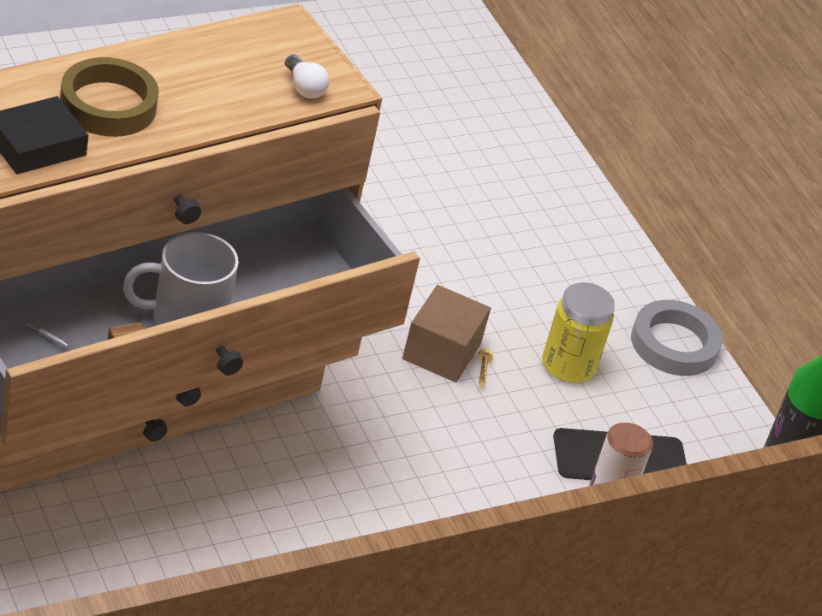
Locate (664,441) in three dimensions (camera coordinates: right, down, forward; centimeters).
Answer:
(30.6, 16.1, 277.7)

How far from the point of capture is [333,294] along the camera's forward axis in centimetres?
241.7

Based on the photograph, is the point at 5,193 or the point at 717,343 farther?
the point at 717,343

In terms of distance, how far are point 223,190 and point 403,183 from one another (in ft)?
2.247

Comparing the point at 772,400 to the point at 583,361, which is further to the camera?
the point at 772,400

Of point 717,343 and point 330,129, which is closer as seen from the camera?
point 330,129

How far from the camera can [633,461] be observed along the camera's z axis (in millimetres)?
2580

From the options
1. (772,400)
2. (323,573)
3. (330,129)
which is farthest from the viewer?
(772,400)

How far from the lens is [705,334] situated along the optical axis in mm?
2919

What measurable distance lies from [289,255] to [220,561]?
348 mm

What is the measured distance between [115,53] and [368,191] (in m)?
0.664

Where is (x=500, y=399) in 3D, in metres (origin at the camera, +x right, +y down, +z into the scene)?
(0.109, 0.111, 2.791)

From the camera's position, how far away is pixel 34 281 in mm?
2423

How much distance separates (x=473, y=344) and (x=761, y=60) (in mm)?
1916

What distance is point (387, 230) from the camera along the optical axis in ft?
9.774

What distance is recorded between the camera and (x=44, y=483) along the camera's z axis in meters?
2.564

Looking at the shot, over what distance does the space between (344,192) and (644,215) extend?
1651 millimetres

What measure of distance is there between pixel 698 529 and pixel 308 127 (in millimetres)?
622

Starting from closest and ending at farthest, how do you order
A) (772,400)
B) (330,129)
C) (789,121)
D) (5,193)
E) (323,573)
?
1. (323,573)
2. (5,193)
3. (330,129)
4. (772,400)
5. (789,121)

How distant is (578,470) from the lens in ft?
8.910

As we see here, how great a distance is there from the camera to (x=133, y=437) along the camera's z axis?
8.526ft

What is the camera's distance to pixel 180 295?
2392 mm

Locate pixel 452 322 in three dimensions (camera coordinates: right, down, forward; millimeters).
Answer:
(50, 18, 2779)
